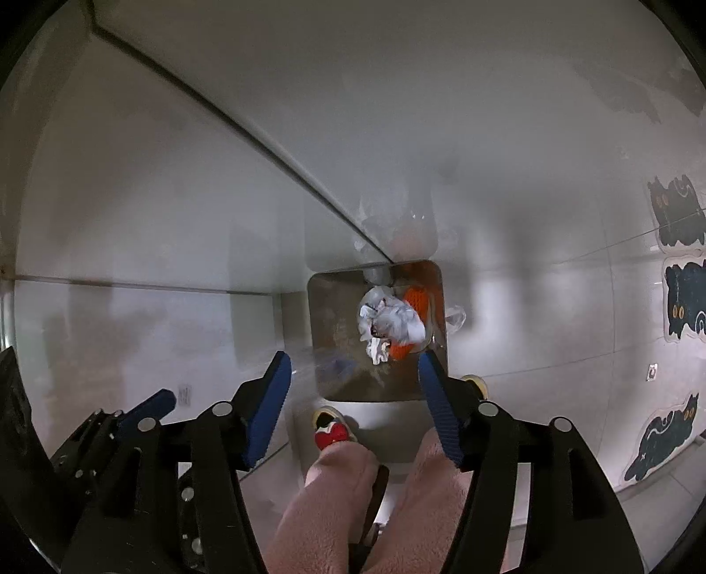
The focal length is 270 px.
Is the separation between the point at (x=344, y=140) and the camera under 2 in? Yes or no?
No.
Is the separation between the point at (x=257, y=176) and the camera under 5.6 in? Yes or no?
Yes.
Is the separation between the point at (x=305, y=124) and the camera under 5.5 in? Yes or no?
Yes.
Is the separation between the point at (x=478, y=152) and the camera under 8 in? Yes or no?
Yes.
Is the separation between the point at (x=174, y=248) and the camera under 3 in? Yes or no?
No.
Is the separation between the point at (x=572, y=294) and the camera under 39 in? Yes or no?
Yes.
